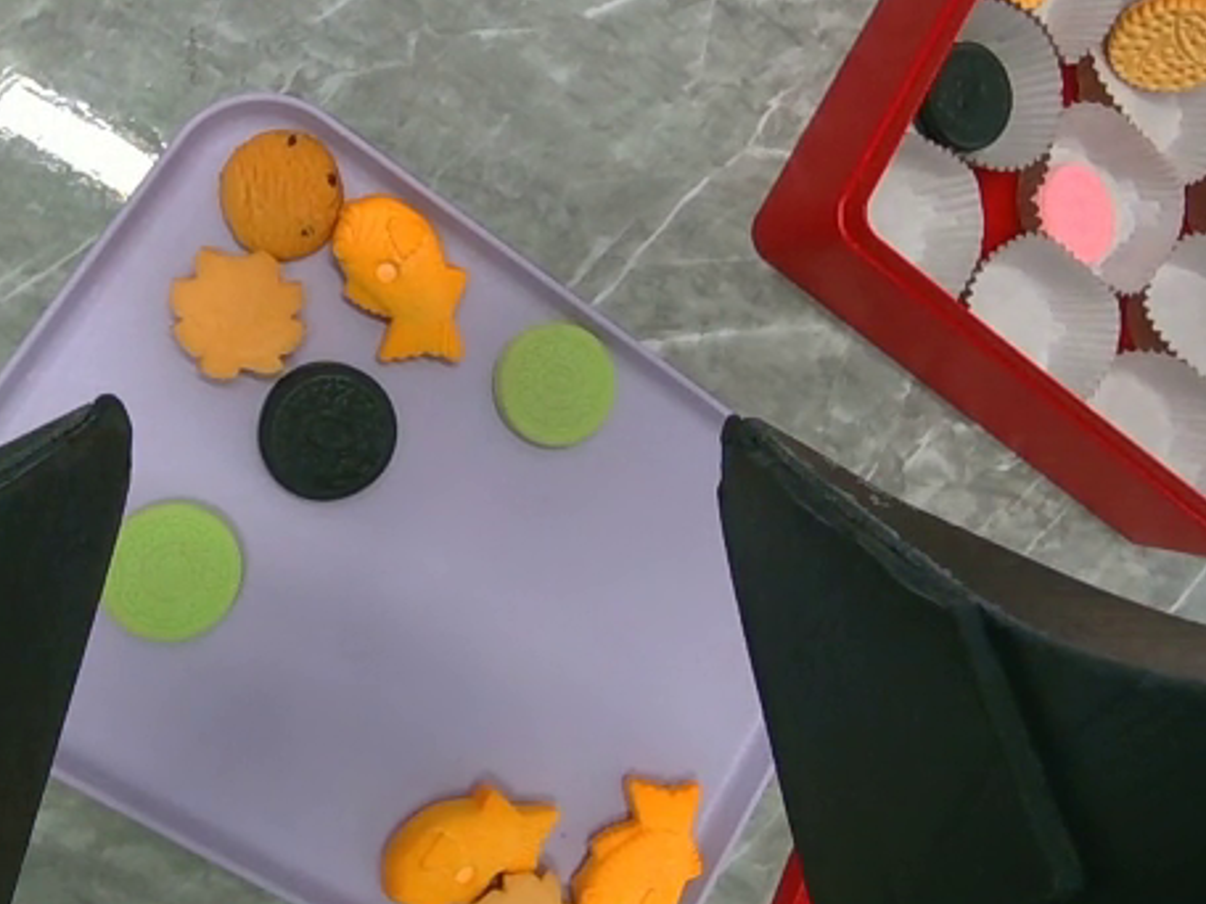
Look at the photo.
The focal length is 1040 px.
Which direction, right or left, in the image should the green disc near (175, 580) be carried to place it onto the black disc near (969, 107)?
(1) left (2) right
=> (2) right
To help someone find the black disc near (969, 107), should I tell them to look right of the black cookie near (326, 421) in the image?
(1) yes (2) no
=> (1) yes
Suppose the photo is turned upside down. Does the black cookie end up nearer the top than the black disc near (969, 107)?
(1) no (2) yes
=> (2) yes
